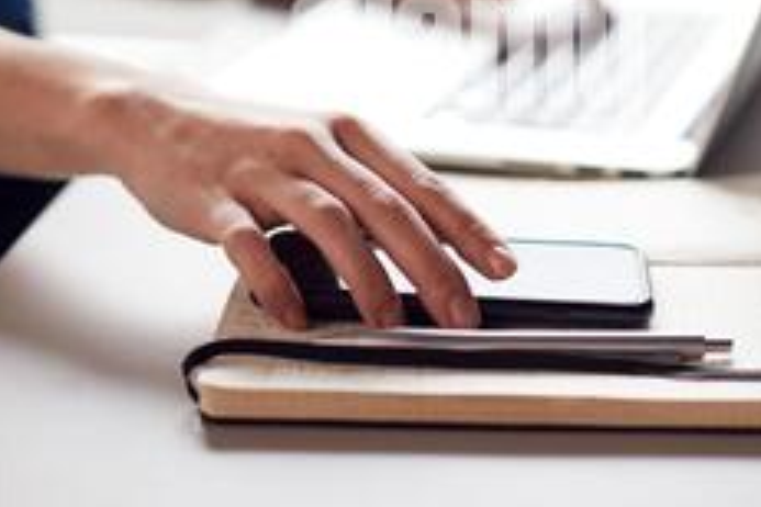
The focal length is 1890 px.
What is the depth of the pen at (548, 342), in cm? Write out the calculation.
Edges: (313, 339), (733, 345)
Physical span across the line of sight: about 15.7 cm
Span in pixels = sqrt((733 - 313)^2 + (345 - 339)^2) = 420 px
Depth = focal length * physical span / span in pixels = 1890 * 15.7 / 420 = 70.7 cm
